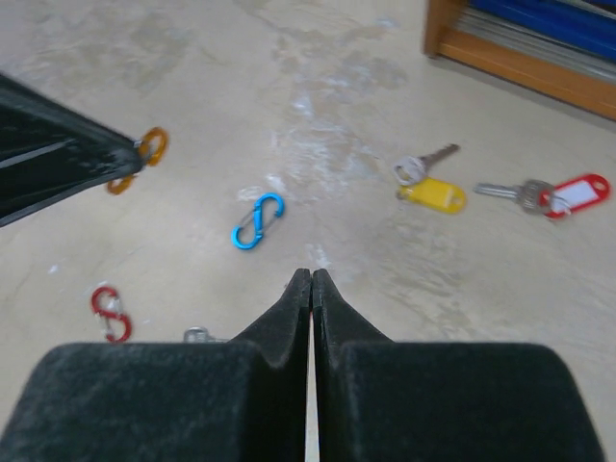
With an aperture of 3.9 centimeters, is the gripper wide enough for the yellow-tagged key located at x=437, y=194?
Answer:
yes
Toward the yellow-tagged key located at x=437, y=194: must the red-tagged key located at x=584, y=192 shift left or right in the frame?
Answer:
left
